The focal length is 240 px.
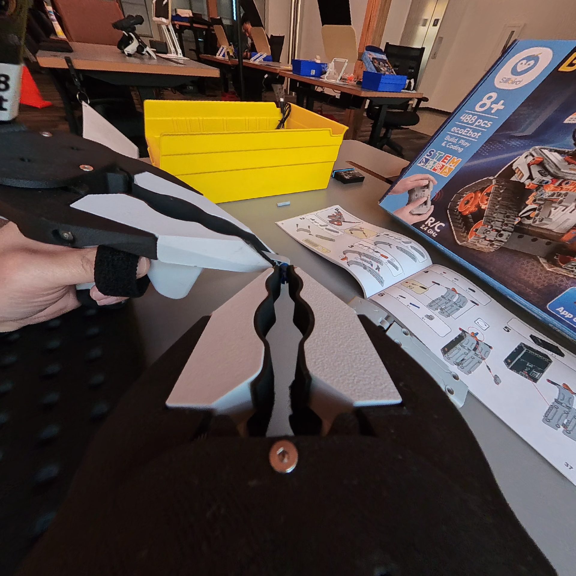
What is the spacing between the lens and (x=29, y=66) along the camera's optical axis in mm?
3716

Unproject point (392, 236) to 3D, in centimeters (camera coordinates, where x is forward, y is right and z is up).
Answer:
(32.9, 14.2, 7.0)

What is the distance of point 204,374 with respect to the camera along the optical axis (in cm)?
7.2

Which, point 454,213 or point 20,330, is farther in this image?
point 454,213

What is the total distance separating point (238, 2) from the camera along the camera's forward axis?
2.23 meters

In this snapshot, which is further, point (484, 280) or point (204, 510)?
point (484, 280)

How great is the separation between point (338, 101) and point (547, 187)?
2.35 m

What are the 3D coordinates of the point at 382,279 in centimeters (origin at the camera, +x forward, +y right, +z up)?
(26.9, 10.5, 1.0)

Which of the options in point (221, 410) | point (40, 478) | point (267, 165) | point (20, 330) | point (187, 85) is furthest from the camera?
point (187, 85)

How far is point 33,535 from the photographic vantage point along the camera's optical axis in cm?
10.8

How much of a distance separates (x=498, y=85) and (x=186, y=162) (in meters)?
0.39

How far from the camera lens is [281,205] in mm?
396

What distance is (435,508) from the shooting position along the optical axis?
0.04m

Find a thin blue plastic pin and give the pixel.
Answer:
(283, 274)

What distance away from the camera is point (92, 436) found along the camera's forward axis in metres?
0.14

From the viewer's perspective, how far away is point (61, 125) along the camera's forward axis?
2884 mm

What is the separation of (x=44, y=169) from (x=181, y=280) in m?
0.08

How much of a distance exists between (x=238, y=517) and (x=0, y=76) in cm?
20.5
